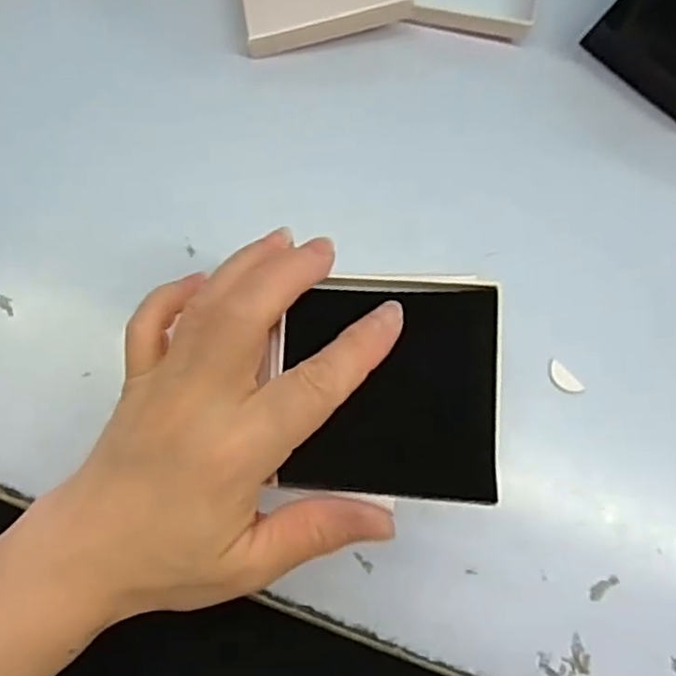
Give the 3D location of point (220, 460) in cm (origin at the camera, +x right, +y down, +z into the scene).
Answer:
(-3.9, 3.9, 21.3)

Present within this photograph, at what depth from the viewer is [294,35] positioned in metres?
0.324

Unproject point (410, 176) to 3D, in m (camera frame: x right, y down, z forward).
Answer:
(0.030, -0.077, 0.342)

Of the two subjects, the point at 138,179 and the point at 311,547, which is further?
the point at 138,179

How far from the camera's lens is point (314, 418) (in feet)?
0.742

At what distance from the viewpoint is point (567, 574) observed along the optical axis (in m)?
0.331

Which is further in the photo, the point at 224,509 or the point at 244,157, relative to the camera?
the point at 244,157

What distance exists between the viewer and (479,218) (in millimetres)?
340

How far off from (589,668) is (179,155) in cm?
29.9

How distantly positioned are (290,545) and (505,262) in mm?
183

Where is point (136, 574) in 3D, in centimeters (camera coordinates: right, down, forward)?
(-6.8, 7.8, 21.4)

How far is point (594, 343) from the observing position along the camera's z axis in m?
0.344

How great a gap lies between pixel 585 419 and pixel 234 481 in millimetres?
187

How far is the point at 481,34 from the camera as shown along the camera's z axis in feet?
1.120

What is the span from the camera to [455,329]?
25.1cm

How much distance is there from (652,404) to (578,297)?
2.26 inches

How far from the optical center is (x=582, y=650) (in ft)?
1.078

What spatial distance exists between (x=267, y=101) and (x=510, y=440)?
19.7cm

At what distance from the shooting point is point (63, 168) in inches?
12.25

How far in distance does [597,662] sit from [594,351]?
0.138 metres

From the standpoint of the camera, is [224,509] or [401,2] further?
[401,2]
